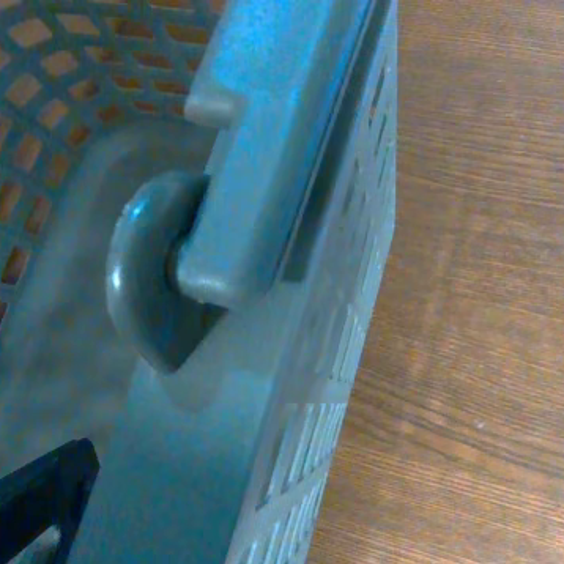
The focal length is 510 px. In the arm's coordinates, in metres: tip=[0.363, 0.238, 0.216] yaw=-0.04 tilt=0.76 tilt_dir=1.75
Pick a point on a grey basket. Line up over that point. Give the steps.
Grey basket: pixel (27, 100)
Where the gripper would land: (431, 442)
Offset right in the picture ≈ -0.241 m
Offset up in the picture ≈ 0.206 m
Picture right, in the arm's axes = (cos(yaw), sin(yaw)) = (cos(-0.04), sin(-0.04)) = (0.999, -0.040)
Picture up, in the arm's axes = (-sin(yaw), cos(yaw)) = (0.040, 0.999)
Move = offset right · picture right + offset up · picture up = -0.241 · (0.999, -0.040) + 0.206 · (0.040, 0.999) = (-0.233, 0.215) m
New position = tip + move = (0.363, 0.238) + (-0.233, 0.215) = (0.130, 0.453) m
Length of the move = √((-0.233)² + 0.215²) = 0.317 m
Lined up before moving (within 0.02 m)? 0.317 ≥ 0.02, so no
